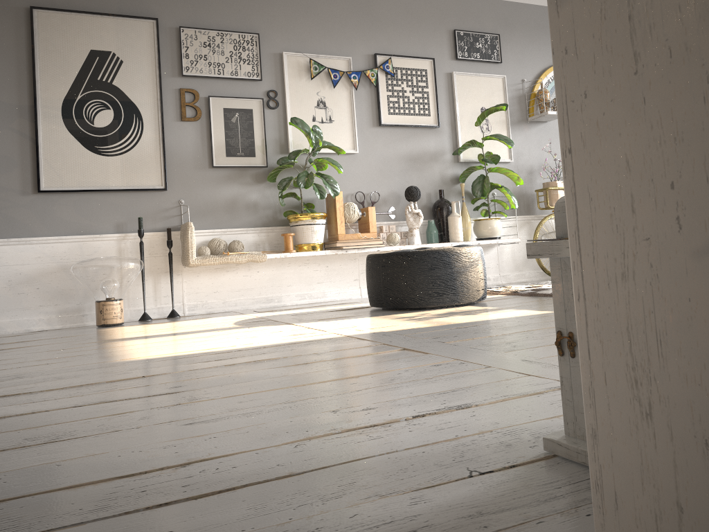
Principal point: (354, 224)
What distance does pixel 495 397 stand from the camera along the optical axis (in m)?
1.31

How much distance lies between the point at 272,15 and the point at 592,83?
15.0 ft

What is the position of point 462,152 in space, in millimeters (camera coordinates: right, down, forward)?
(944, -625, 5370)

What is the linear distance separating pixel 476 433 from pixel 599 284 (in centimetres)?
60

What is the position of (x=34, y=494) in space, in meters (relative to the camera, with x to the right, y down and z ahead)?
(-0.48, 0.40, 0.91)

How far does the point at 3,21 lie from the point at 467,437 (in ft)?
13.8

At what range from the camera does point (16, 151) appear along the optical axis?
3.96 meters

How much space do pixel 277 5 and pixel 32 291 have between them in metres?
2.73

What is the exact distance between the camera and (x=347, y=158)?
493cm

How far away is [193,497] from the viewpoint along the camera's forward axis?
2.82ft

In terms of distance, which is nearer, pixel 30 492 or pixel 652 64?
pixel 652 64

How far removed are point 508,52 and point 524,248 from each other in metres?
1.83

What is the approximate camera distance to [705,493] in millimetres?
457

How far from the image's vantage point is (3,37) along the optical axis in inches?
157

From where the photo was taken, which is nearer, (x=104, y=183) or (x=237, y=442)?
(x=237, y=442)

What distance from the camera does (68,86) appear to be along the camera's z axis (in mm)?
4095

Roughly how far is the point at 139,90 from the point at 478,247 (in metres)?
2.56

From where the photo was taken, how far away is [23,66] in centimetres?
401

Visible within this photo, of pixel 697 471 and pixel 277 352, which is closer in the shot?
pixel 697 471

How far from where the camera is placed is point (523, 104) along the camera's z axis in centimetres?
573

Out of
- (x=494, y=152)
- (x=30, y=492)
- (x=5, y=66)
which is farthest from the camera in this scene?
(x=494, y=152)

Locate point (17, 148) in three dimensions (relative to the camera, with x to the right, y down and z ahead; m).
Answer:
(-2.18, -0.49, 3.96)

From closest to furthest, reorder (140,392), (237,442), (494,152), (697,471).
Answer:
1. (697,471)
2. (237,442)
3. (140,392)
4. (494,152)
